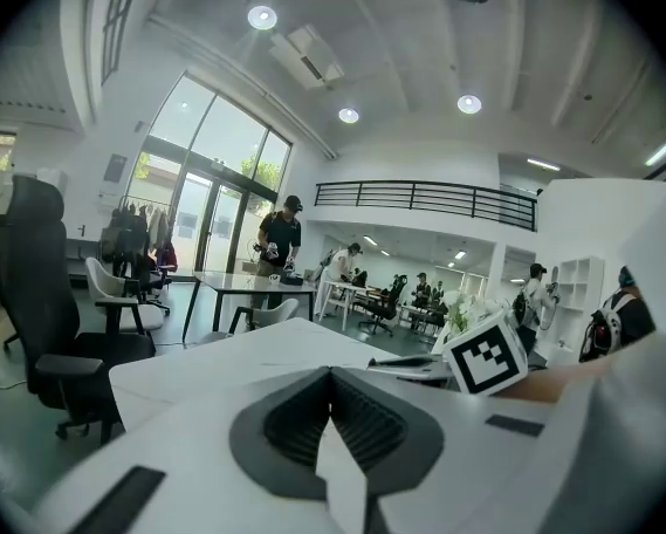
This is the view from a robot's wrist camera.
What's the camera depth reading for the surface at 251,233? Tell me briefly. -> Roughly 4.42 m from the viewpoint.
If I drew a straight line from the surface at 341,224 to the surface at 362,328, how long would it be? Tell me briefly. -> About 3.43 m apart.
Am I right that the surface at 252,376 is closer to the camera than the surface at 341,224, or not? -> Yes
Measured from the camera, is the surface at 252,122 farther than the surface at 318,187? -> No
